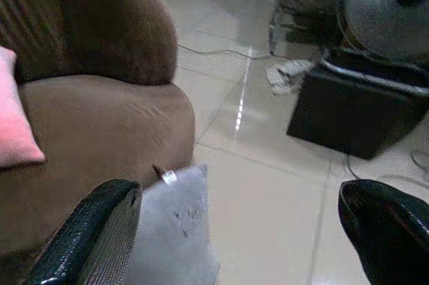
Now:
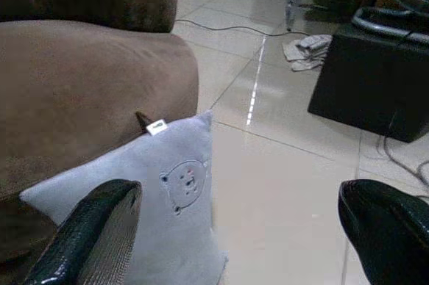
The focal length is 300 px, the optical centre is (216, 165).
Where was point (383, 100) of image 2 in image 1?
[347, 127]
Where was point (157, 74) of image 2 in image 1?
[165, 129]
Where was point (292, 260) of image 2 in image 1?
[271, 263]
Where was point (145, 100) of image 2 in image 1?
[157, 152]
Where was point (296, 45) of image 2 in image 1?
[278, 70]
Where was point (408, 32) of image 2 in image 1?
[365, 75]
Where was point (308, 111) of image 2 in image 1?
[287, 133]
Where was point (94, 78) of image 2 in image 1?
[120, 137]
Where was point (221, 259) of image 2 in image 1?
[215, 266]
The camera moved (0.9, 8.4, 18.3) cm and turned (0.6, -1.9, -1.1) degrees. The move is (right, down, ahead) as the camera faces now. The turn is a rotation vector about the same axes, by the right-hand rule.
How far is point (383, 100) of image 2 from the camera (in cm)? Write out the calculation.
Same point in image 1: (347, 127)
Lens distortion: small
With the camera's turn undone = (347, 127) rotated by (-0.6, 1.9, 1.1) degrees = (360, 132)
Shift in y = 132 - 100 = 32 px
Pixels from centre = 132 - 165 = -33 px
Depth = (focal length * move down - pixels from centre * move ahead) / shift = (300 * 8.4 - (-33) * 18.3) / 32 = (2520 - (-603.9)) / 32 = 3123.9 / 32 = 97.6 cm
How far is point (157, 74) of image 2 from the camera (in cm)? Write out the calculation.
Same point in image 1: (165, 129)
Lens distortion: small
With the camera's turn undone = (165, 129) rotated by (-0.6, 1.9, 1.1) degrees = (176, 131)
Shift in y = 131 - 74 = 57 px
Pixels from centre = 131 - 165 = -34 px
Depth = (focal length * move down - pixels from centre * move ahead) / shift = (300 * 8.4 - (-34) * 18.3) / 57 = (2520 - (-622.2)) / 57 = 3142.2 / 57 = 55.1 cm
